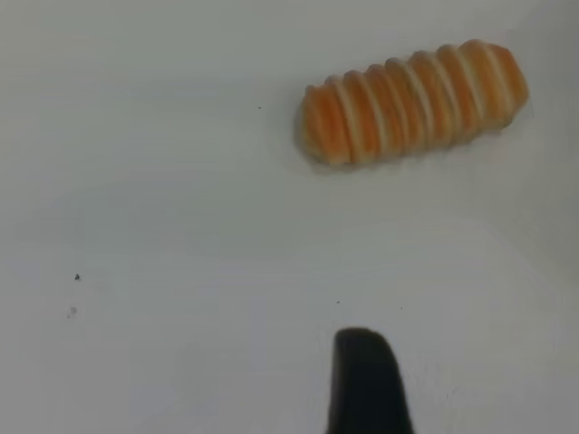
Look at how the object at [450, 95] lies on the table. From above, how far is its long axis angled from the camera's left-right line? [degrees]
20
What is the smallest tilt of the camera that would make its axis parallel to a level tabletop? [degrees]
64
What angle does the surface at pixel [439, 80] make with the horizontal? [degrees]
2
